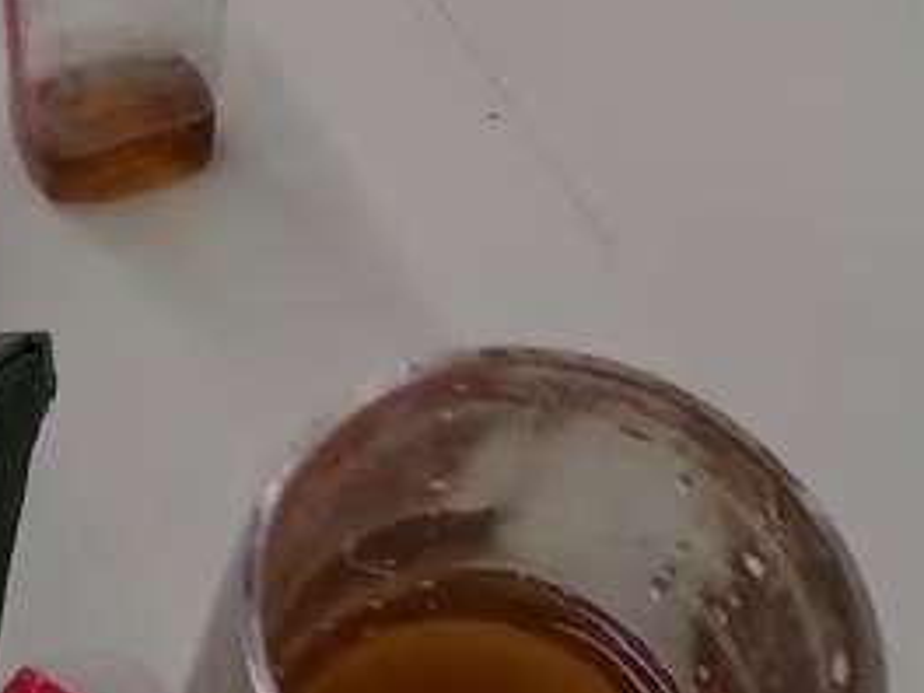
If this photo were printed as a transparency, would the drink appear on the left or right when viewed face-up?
Left
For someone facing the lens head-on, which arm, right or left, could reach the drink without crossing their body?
Right
